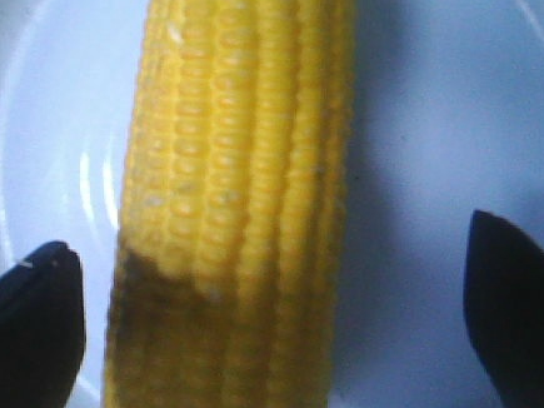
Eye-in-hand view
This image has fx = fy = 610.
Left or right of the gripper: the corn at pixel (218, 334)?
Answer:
left
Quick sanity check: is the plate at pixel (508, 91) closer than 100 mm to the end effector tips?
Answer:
yes
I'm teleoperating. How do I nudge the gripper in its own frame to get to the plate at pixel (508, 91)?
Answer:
56 mm right; 23 mm up; 45 mm forward
